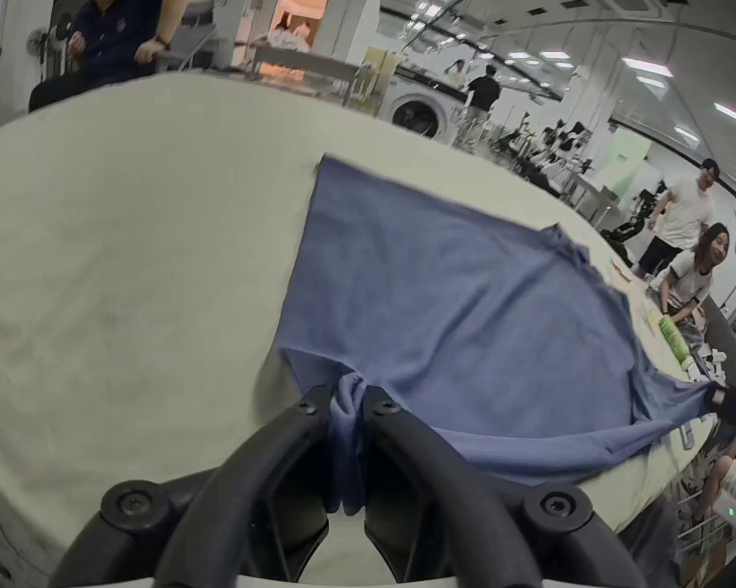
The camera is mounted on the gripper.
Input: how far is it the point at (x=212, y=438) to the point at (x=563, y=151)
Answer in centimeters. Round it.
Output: approximately 567 cm
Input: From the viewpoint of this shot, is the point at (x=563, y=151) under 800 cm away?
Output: yes
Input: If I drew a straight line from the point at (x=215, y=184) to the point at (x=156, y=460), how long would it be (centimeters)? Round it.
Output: approximately 30 cm
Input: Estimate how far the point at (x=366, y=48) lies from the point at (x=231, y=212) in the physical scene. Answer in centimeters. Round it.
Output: approximately 826 cm
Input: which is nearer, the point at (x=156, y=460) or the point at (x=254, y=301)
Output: the point at (x=156, y=460)
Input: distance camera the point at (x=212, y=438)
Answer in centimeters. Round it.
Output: approximately 13 cm
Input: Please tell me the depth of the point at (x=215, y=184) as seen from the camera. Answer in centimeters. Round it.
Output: approximately 29 cm
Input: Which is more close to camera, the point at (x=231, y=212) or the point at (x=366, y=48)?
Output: the point at (x=231, y=212)
